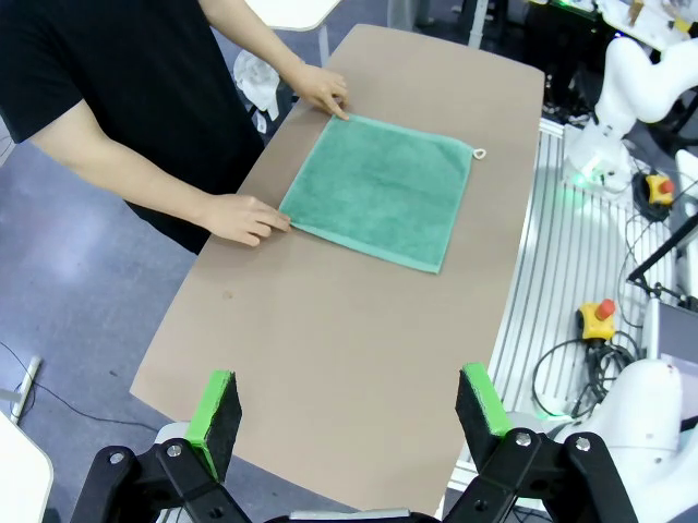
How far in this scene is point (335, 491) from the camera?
583 mm

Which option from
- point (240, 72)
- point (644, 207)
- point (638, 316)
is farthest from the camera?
point (240, 72)

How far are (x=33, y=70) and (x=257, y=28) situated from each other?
504 millimetres

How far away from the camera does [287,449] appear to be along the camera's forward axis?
0.61m

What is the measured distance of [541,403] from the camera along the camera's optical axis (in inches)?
29.12

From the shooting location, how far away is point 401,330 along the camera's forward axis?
69.0 cm

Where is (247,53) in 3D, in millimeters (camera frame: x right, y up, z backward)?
(-467, 1001, -1619)

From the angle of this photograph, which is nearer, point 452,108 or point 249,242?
point 249,242

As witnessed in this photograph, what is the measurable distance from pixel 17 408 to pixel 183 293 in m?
1.68

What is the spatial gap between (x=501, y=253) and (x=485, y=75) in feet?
1.82

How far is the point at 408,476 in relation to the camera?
23.08 inches

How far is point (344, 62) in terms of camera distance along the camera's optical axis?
1001 mm

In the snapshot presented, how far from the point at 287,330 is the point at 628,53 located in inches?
36.82

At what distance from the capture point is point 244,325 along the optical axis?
707 millimetres

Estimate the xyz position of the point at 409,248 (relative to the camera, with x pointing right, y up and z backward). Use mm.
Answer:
(119, 38, -754)

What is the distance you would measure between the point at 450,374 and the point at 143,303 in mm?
1549

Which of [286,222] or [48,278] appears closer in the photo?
[286,222]

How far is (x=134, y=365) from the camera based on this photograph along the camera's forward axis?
157.8cm

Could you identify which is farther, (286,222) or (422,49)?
(422,49)

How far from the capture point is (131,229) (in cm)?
187.4

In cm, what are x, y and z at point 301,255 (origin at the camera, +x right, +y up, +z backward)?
(-8.8, 2.6, -75.9)

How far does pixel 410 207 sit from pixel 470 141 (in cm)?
24.6

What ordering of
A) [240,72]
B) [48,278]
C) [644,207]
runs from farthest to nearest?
[48,278], [240,72], [644,207]
